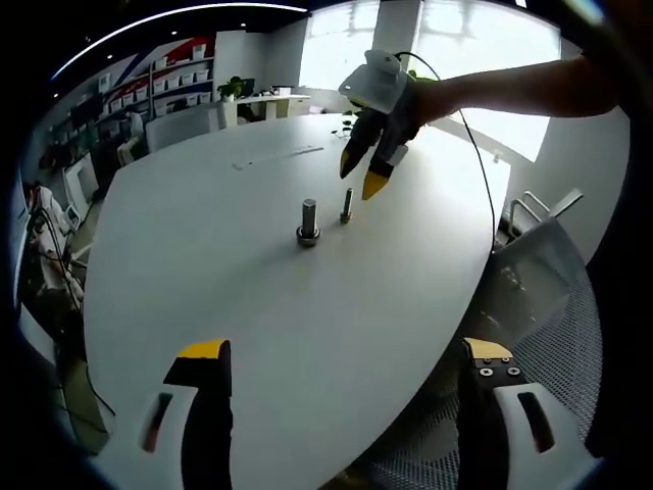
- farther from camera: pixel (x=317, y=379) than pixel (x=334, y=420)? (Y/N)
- Y
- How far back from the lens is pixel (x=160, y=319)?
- about 186 millimeters
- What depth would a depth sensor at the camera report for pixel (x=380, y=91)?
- about 187 millimeters
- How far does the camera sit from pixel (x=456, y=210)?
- about 459 millimeters
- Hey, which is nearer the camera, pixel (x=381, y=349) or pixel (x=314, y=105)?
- pixel (x=381, y=349)
